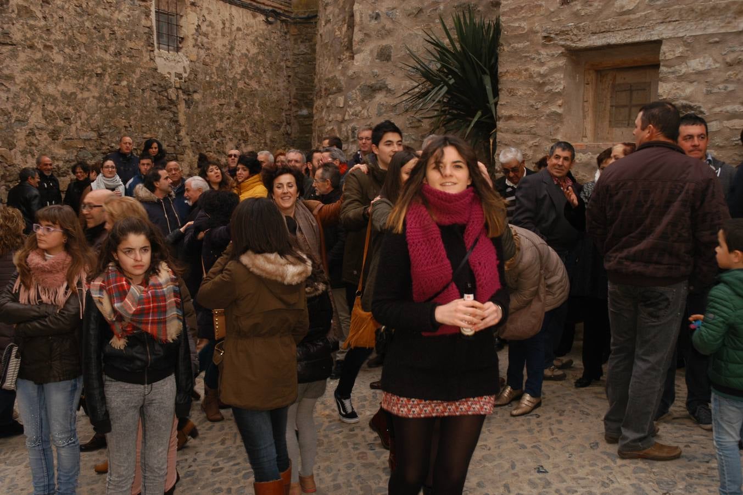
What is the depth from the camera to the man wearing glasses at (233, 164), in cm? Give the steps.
Edges: (237, 149), (230, 177)
True size across the view ≈ 38.5 cm
Size in pixels = √((237 - 230)² + (177 - 149)²) = 29 px
Focal length ≈ 660 px
Distance from the camera = focal length × true size / size in pixels = 660 × 38.5 / 29 = 876.2 cm
